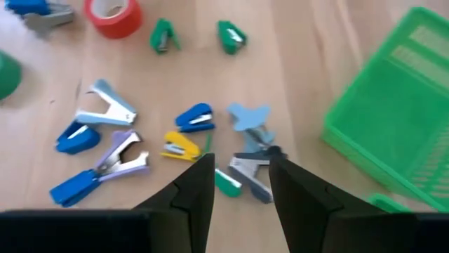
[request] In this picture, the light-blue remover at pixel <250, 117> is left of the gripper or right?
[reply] right
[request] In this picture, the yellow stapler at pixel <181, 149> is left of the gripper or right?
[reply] left
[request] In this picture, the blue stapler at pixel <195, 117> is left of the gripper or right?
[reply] left
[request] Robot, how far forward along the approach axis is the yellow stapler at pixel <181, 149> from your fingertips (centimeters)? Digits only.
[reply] 10.5
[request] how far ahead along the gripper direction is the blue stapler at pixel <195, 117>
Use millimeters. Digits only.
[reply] 124
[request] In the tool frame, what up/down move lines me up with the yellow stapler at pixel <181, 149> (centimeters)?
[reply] down by 4.4
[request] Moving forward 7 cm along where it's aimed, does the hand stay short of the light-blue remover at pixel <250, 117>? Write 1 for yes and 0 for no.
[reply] 1
